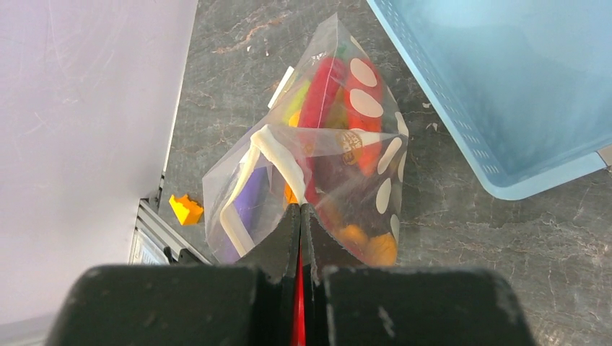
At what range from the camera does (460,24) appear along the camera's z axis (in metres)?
0.31

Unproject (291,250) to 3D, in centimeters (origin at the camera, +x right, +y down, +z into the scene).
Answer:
(-0.4, 2.2, 8.8)

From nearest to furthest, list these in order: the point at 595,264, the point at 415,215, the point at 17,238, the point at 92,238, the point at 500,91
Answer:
the point at 595,264
the point at 500,91
the point at 415,215
the point at 17,238
the point at 92,238

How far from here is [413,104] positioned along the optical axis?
344 mm

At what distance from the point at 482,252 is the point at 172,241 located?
1.872ft

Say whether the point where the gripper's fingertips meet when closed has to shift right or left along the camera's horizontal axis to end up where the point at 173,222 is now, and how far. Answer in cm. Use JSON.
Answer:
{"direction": "left", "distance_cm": 27.2}

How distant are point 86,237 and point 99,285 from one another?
0.79m

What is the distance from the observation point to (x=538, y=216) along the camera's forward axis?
274 mm

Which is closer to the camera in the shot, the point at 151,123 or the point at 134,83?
the point at 134,83

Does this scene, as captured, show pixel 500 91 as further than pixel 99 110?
No

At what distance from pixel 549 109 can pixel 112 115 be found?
70.3cm

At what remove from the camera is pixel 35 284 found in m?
0.63

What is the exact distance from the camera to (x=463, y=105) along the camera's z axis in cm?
31.0

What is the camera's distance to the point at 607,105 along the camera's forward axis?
0.25 m

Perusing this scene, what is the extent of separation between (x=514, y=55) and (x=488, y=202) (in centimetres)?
13.8

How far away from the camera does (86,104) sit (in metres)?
0.59

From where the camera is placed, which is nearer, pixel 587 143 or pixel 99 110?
pixel 587 143

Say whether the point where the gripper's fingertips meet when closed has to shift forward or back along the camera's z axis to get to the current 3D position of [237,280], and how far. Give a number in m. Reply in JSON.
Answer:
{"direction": "back", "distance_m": 0.116}

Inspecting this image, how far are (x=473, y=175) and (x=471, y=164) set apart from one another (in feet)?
0.28

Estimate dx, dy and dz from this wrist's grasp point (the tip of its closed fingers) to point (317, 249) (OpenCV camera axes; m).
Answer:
(0.005, 0.005, -0.060)

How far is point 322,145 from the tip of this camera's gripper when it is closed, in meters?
0.04

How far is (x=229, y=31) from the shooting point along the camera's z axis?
21.36 inches

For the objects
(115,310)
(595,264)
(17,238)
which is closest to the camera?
(115,310)

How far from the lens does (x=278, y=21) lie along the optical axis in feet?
1.55

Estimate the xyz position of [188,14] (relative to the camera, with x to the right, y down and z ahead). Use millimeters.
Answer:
(-249, -343, 666)

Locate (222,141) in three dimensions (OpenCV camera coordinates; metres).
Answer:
(-0.145, -0.058, 0.553)
